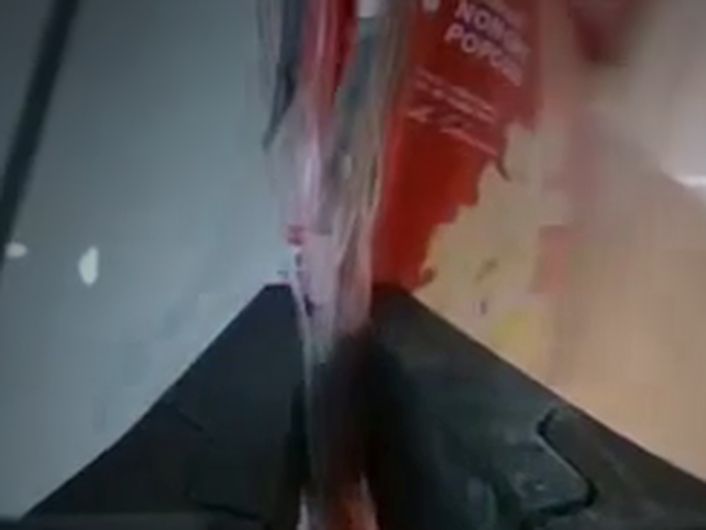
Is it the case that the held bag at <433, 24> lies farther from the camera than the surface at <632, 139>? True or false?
False.
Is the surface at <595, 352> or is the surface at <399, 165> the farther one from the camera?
The surface at <595, 352>.
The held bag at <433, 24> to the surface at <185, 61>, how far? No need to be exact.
1372 mm.
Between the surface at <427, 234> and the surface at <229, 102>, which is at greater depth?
The surface at <229, 102>.
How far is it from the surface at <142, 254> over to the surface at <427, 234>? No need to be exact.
1323 mm.
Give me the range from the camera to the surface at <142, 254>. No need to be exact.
1392 mm.
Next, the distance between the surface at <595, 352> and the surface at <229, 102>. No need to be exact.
1187 mm.
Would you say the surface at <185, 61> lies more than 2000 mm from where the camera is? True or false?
False.
